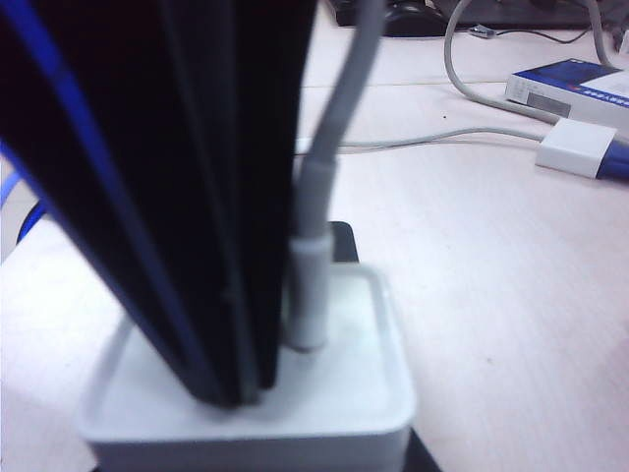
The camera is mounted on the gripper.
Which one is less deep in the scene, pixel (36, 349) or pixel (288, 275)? Pixel (288, 275).
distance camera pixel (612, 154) About 29.1 cm.
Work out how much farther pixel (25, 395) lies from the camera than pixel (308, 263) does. About 11.5 cm.
